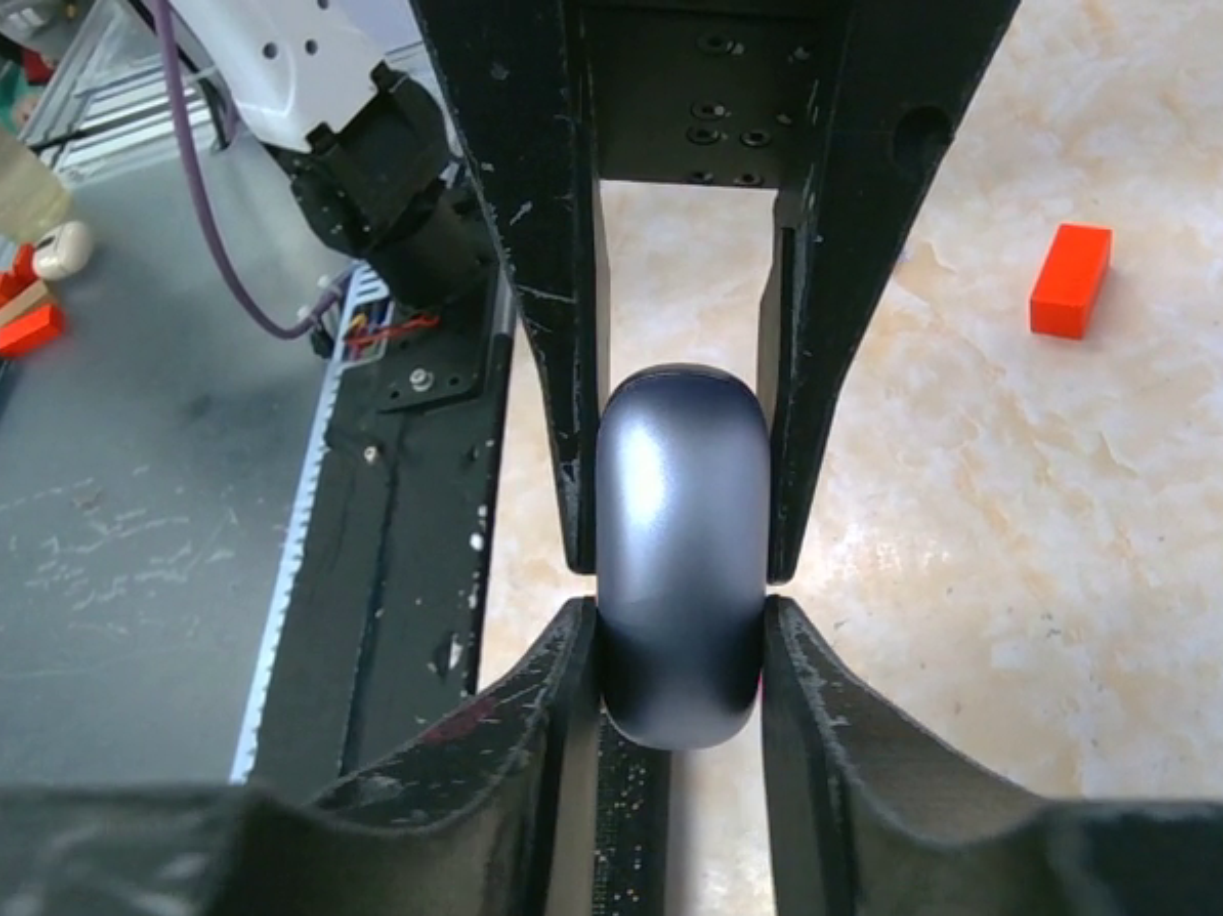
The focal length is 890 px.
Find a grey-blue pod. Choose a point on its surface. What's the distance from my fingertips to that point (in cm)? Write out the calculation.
Where the fingertips would meet: pixel (689, 620), depth ≈ 14.9 cm
Grey-blue pod: pixel (685, 466), depth ≈ 12.8 cm
Ahead = object depth - fingertip depth = 12.8 - 14.9 = -2.1 cm
Right of the fingertips ≈ 0.0 cm
Down from the fingertips ≈ -2.5 cm
Total distance = sqrt(ahead^2 + right^2 + down^2) = sqrt((-2.1)^2 + 0.0^2 + (-2.5)^2) = 3.3 cm
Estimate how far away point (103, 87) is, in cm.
90.2
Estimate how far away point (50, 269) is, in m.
0.711
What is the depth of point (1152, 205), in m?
0.453
